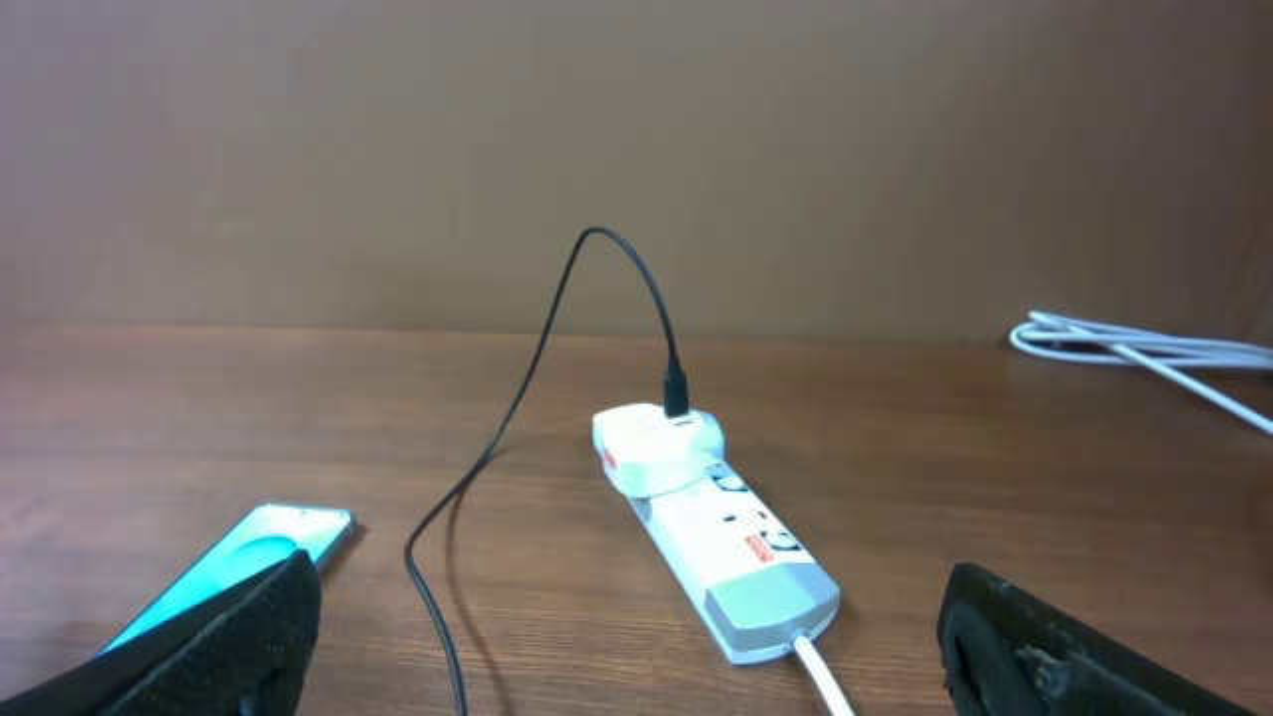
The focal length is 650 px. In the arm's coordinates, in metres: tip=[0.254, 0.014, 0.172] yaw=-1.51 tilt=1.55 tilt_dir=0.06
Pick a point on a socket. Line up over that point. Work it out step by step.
Socket: pixel (721, 536)
Going straight down, the gripper lands: below the picture
Gap right in the picture ≈ 0.046 m
Gap up in the picture ≈ 0.200 m
Picture right, in the arm's axes = (cos(yaw), sin(yaw)) = (cos(-1.51), sin(-1.51)) = (0.061, -0.998)
Picture up, in the arm's axes = (-sin(yaw), cos(yaw)) = (0.998, 0.061)
Move = gap right * picture right + gap up * picture up = 0.046 * (0.061, -0.998) + 0.200 * (0.998, 0.061) = (0.202, -0.034) m
Target = tip + move = (0.254, 0.014) + (0.202, -0.034) = (0.456, -0.020) m
Distance to move = sqrt(0.202^2 + (-0.034)^2) = 0.205 m
Lined up to begin with (within 0.02 m)? 0.205 >= 0.02, so no
